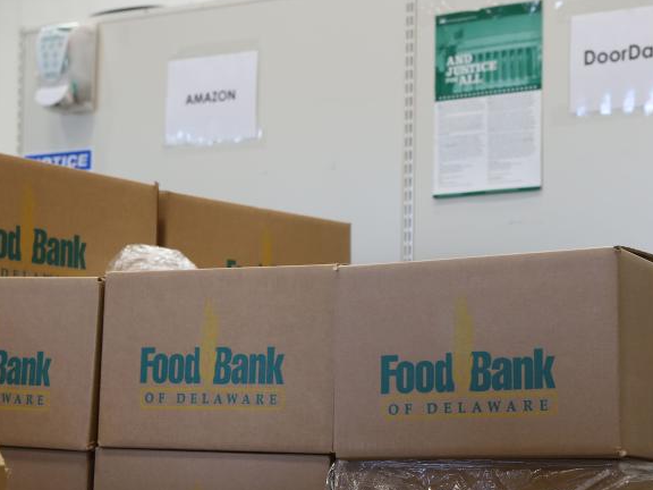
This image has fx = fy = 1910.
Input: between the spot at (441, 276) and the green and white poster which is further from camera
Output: the green and white poster
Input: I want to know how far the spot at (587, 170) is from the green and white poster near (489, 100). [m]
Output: about 0.30 metres
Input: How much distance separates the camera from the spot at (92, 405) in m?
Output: about 2.94 metres
